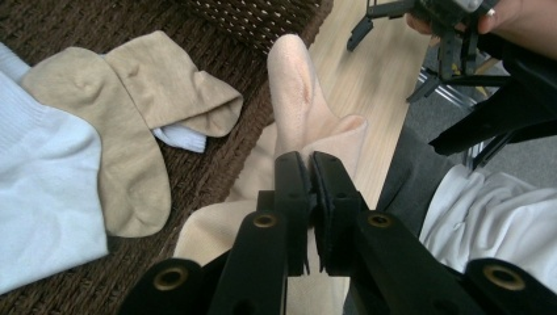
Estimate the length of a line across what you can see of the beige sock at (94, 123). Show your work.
True size ≈ 16.1 cm
Endpoints: (55, 55), (157, 229)
Size in pixels = sqrt((157 - 55)^2 + (229 - 55)^2) = 202 px
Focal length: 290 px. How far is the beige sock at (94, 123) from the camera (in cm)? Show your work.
Distance from the camera = focal length * true size / size in pixels = 290 * 16.1 / 202 = 23.1 cm
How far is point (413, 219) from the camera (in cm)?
42.0
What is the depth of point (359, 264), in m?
0.077
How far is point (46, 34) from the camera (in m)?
0.250
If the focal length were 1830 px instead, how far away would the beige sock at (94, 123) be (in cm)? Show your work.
Distance from the camera = focal length * true size / size in pixels = 1830 * 16.1 / 202 = 145.9 cm
